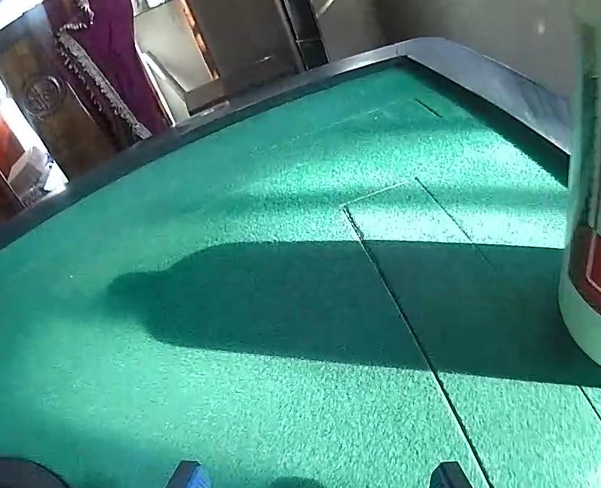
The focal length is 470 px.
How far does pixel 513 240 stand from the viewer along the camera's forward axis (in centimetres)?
20.5

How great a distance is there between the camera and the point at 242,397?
184mm

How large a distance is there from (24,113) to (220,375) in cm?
95.4

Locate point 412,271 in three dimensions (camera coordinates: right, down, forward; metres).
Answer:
(0.051, 0.012, 0.209)

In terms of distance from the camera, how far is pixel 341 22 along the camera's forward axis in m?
1.572

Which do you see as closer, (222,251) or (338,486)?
(338,486)

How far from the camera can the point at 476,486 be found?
0.126 meters

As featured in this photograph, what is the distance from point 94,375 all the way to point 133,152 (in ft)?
0.926

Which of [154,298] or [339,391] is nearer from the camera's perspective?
[339,391]

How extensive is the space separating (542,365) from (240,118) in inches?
13.86

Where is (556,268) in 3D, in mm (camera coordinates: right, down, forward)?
(112, 6, 183)

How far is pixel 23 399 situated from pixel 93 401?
6.4 cm

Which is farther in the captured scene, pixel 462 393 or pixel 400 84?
pixel 400 84

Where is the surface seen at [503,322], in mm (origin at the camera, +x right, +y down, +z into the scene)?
(81, 29, 171)

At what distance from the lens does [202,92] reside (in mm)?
1821

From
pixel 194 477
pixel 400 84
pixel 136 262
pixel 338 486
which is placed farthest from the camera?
pixel 400 84

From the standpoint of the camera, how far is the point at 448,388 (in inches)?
6.19

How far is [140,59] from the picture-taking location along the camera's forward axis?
0.996 meters

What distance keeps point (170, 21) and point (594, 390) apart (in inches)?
77.75

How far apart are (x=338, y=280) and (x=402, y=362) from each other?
58mm

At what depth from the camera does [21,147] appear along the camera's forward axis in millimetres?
1825

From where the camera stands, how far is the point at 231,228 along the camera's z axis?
0.928ft

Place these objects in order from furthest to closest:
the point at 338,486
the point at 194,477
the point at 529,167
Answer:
the point at 529,167 → the point at 338,486 → the point at 194,477
